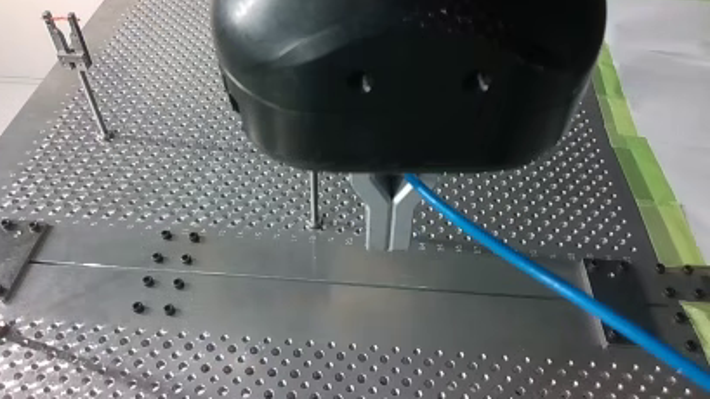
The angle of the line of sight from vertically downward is 43 deg.
